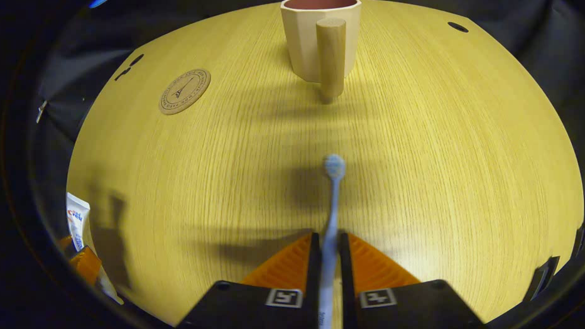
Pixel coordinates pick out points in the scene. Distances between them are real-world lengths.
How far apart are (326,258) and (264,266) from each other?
0.051m

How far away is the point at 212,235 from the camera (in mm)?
162

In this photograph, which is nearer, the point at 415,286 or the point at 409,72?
the point at 415,286

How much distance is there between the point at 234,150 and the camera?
0.189 metres

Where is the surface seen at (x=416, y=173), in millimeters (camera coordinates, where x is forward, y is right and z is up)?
(148, 105, -11)

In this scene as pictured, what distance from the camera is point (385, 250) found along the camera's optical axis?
13.2cm

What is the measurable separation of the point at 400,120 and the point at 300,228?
14.4 cm

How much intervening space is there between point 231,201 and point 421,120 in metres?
0.200

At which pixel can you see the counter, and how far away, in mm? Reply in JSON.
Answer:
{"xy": [460, 157], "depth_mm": 143}

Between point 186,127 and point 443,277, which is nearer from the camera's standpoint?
point 443,277

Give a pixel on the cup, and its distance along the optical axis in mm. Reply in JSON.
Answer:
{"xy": [310, 41], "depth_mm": 152}

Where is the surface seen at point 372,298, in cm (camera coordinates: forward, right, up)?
(6.1, 2.9, -6.4)

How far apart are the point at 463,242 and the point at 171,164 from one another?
0.303 metres

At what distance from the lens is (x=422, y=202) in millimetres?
138

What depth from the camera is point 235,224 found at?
0.163 metres

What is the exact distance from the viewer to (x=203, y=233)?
0.538 feet

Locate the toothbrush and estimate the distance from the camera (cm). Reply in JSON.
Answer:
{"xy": [332, 201], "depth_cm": 15.4}

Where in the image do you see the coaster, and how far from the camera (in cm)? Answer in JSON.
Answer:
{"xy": [184, 91], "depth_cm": 24.1}

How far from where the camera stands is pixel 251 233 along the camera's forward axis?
157mm

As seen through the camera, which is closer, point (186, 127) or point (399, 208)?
point (399, 208)

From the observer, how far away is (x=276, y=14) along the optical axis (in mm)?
306
